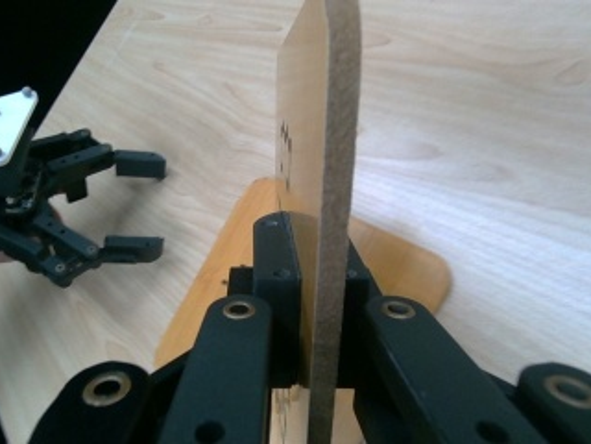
The z-distance from the camera to pixel [584, 202] is 184 mm.
Relative to the camera, pixel [518, 52] sits at a depth of 221 mm.
Seen from the camera, pixel [102, 335] lies at a depth of 303 mm.
Pixel [2, 163] lies at roughly 215 mm from the camera.
As the crow flies, pixel [584, 202] to pixel [518, 52] is 89 mm.
